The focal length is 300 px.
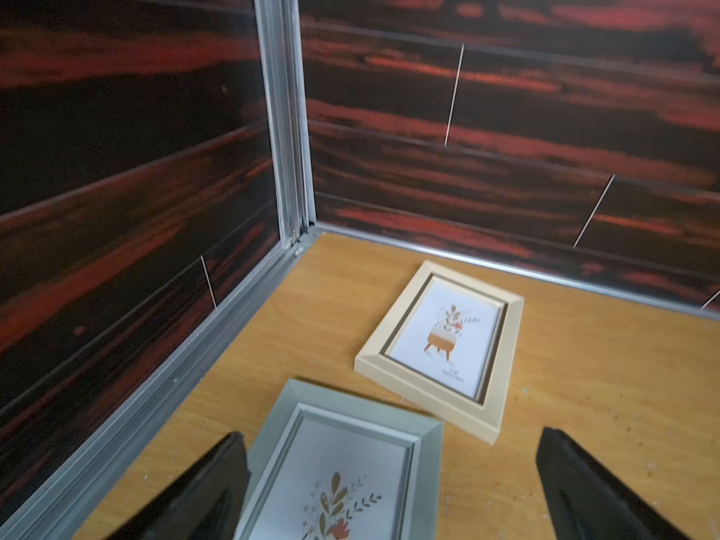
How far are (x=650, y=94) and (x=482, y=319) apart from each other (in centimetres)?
28.8

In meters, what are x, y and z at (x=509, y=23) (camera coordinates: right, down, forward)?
(0.159, -0.245, 0.308)

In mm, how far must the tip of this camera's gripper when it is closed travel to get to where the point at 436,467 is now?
176

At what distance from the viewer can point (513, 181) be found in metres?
0.39

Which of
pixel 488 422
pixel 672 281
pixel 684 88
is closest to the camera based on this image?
pixel 488 422

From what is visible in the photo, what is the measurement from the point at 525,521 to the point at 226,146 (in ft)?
1.45

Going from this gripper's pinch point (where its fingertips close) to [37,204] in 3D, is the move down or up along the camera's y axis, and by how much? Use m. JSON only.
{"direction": "up", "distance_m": 0.092}

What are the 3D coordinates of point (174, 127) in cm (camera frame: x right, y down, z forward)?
(-17.3, -12.6, 29.9)

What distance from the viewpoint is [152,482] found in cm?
23.6

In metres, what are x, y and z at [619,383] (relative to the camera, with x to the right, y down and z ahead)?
(0.285, 0.117, 0.308)

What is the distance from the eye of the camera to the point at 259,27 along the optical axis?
360 mm

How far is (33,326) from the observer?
23.9cm

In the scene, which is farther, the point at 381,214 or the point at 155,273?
the point at 381,214

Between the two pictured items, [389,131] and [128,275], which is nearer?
[128,275]

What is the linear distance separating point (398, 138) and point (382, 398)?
1.020ft

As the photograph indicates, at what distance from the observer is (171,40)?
27.6 cm

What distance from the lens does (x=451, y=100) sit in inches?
14.40

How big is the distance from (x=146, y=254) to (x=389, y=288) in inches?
10.61

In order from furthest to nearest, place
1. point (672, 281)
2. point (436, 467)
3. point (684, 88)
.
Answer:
point (672, 281), point (684, 88), point (436, 467)

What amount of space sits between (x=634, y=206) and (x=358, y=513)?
45.1 centimetres

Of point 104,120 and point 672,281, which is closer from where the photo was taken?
point 104,120

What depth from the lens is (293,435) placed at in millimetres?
249

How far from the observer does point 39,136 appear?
21.4cm

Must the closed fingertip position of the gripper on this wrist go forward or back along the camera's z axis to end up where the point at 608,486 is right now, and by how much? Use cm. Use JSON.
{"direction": "back", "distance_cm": 3.0}

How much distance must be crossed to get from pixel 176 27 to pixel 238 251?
230 millimetres

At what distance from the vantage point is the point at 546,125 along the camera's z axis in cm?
34.5

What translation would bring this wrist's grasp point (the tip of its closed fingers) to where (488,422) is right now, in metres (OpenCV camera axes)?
(0.105, 0.074, 0.161)
